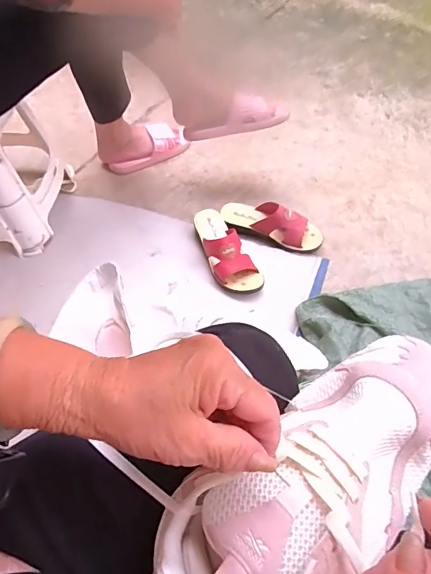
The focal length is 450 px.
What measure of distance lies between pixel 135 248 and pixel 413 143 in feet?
2.55

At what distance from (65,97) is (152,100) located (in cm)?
25.9

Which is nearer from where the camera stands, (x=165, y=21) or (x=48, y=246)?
(x=165, y=21)

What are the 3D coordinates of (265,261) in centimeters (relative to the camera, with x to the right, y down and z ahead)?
(10.6, -5.4, 95.3)

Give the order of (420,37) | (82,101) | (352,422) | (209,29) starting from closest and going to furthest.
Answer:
(352,422), (82,101), (420,37), (209,29)

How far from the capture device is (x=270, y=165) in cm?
113.6

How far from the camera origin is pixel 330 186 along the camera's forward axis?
108.2 centimetres

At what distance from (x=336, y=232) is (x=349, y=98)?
1.686ft

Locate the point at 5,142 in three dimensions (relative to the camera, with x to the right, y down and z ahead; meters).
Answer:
(-0.510, -0.352, 1.082)

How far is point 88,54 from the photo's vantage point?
2.648 feet

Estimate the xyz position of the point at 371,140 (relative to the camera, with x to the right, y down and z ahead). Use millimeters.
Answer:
(415, -389, 1185)

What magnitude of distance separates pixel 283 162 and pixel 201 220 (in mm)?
309

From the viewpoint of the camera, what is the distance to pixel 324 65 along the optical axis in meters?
1.39

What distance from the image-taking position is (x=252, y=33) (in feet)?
5.21

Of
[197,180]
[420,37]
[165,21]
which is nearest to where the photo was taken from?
[165,21]

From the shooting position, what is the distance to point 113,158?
1110 millimetres

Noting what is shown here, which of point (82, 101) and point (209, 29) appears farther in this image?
point (209, 29)

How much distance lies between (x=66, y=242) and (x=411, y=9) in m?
1.43

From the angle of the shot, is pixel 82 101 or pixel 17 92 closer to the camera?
pixel 17 92

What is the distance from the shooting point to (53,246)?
100.5cm

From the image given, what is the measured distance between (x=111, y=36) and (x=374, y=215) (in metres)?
0.66

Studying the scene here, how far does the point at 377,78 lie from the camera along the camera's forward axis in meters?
1.31

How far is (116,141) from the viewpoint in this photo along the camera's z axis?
3.531 feet
